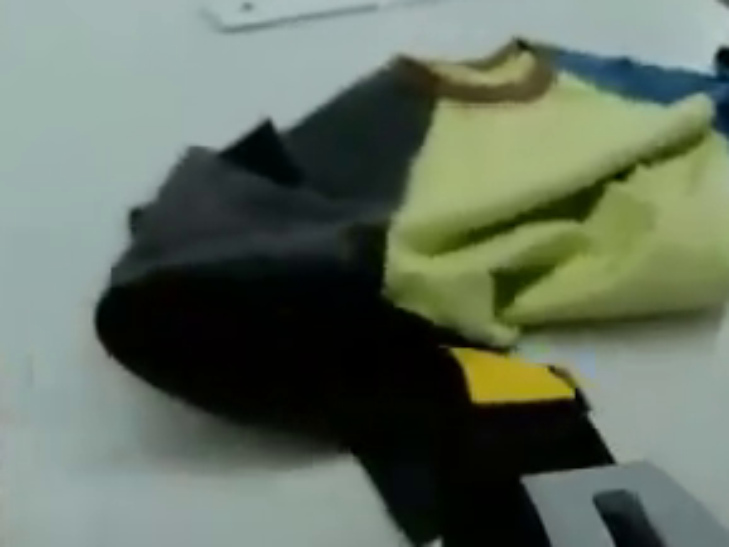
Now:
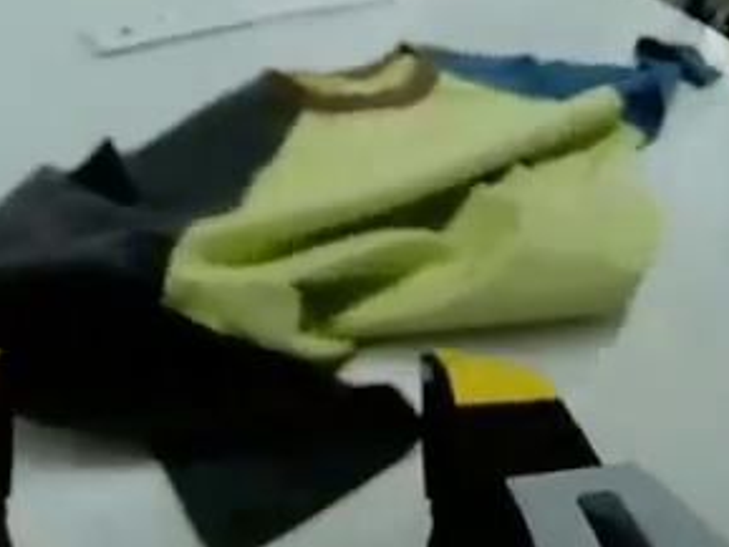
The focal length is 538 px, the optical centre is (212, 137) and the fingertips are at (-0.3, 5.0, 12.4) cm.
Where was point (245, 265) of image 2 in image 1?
[438, 256]
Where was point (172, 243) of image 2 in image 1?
[385, 235]
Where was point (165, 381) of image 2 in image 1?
[371, 373]
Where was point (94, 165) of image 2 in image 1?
[250, 145]
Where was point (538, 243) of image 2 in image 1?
[671, 239]
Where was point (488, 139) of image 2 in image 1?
[616, 140]
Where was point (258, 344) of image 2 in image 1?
[462, 333]
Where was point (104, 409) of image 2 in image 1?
[305, 405]
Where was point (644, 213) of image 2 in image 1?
out of view
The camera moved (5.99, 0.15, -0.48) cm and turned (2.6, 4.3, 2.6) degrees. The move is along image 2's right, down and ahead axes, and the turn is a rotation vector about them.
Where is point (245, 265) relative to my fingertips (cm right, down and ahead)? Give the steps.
Same point in image 1: (438, 256)
Lens distortion: too large to triangulate
Depth by eye ≈ 19.5 cm
Right of the camera ≈ 1.2 cm
Down from the camera ≈ 4.8 cm
Offset = (right, down, depth) − fingertips = (1.2, 4.8, 19.5) − (-0.3, 5.0, 12.4) = (1.5, -0.2, 7.1) cm
Between the fingers? no
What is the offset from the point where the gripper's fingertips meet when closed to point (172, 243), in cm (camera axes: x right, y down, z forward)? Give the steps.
Same point in image 1: (385, 235)
Lens distortion: small
Without the rotation = (385, 235) rotated by (-2.6, -4.3, -2.6) degrees = (347, 251)
Disparity in x = 347 − 172 = 175 px
Pixels from centre = 347 − 212 = 135 px
Depth = (focal length × move right − pixels from centre × move ahead) ÷ disparity = (538 × 5.99 − 135 × (-0.48)) ÷ 175 = (3222.62 − (-64.8)) ÷ 175 = 3287.42 ÷ 175 = 18.8 cm
Right of the camera = (x − centre x) × depth ÷ focal length = (172 − 212) × 18.8 ÷ 538 = -1.4 cm
Down from the camera = (y − centre y) × depth ÷ focal length = (243 − 137) × 18.8 ÷ 538 = 3.7 cm
Offset = (right, down, depth) − fingertips = (-1.4, 3.7, 18.8) − (-0.3, 5.0, 12.4) = (-1.1, -1.3, 6.4) cm
Between the fingers? no
